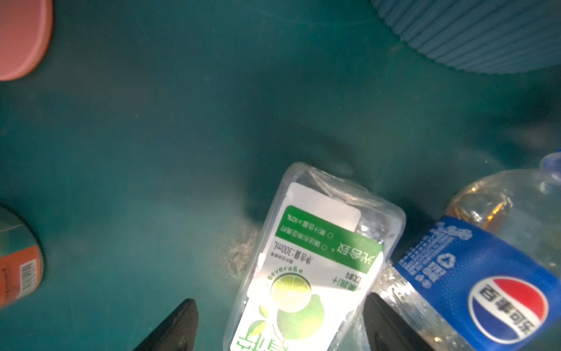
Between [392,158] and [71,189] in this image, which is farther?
[71,189]

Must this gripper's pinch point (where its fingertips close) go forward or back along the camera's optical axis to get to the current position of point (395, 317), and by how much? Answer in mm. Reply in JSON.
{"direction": "back", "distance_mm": 20}

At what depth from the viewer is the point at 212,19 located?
0.391 ft

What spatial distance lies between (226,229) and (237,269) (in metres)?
0.031

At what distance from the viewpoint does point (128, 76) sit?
13.0cm

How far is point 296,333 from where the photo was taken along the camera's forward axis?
0.112 metres

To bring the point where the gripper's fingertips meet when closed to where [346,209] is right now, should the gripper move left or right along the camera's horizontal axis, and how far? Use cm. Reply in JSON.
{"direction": "right", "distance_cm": 3.6}

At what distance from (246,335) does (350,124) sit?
0.135m

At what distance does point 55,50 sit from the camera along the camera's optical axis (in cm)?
13.0

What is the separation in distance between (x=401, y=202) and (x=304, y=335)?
0.327ft

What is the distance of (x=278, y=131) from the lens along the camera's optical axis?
0.130 m

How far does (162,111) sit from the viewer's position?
133mm

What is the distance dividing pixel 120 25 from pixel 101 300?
0.654 feet

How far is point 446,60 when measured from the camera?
0.352 feet

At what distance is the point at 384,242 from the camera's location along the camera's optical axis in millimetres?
99

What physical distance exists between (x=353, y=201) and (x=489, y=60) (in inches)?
3.55

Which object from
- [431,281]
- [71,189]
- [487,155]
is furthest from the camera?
[71,189]

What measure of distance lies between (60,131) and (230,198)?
13.1 cm

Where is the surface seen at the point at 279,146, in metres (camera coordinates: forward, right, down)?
(0.132, 0.002, -0.027)

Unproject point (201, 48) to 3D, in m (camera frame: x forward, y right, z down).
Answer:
(0.123, -0.047, -0.083)

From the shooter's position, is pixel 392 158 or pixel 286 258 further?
pixel 392 158

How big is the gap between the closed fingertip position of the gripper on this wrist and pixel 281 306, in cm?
1.8

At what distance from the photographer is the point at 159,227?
15.1 cm

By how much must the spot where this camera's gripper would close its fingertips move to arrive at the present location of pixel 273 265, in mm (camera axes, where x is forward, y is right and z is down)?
(11, -1, -14)

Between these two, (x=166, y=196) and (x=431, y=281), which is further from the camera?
(x=166, y=196)

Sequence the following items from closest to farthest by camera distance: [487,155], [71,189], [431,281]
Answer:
1. [431,281]
2. [487,155]
3. [71,189]

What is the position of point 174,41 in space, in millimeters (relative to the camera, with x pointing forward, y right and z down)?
(123, -64, -88)
